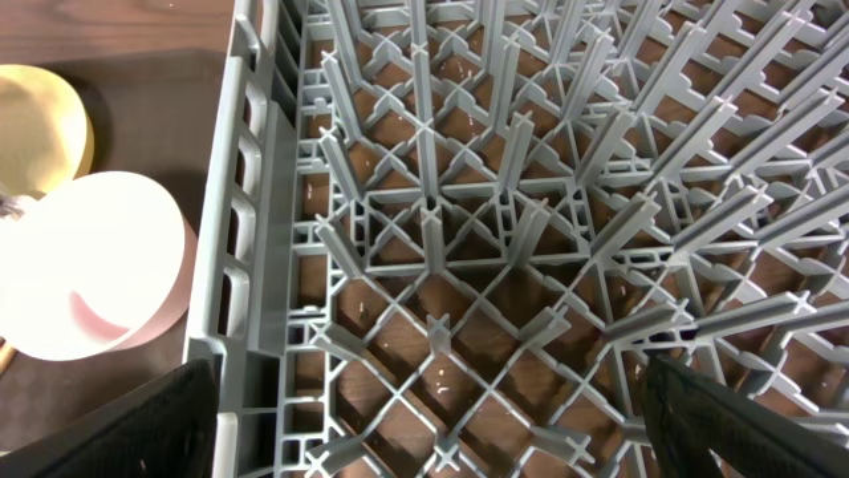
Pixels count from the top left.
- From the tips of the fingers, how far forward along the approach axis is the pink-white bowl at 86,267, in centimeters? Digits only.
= 19
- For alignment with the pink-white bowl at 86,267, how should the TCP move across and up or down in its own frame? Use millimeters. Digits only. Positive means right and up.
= -233, -71
